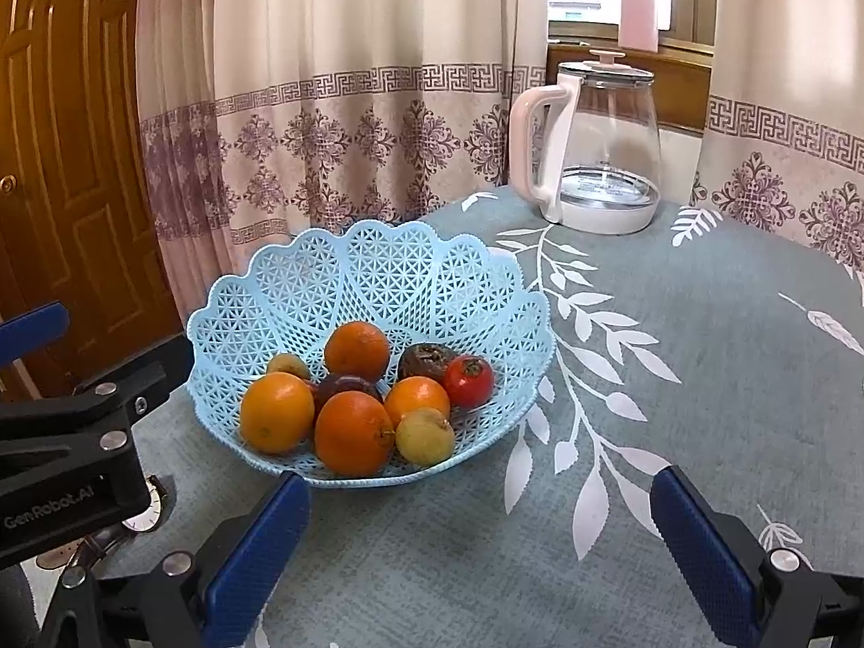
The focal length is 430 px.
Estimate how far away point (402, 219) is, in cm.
80.8
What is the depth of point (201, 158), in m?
1.057
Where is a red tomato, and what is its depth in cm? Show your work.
Position in the image: (470, 379)
Edges: (468, 355), (468, 408)
Span in pixels = 408 - 355 = 53 px
Actual span ≈ 2.8 cm
Depth = focal length × actual span / span in pixels = 430 × 2.8 / 53 = 22.7 cm
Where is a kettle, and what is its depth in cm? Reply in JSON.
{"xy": [597, 183], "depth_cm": 45.8}
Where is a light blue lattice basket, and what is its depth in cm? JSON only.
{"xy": [420, 286], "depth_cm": 31.0}
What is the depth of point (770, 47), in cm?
35.5
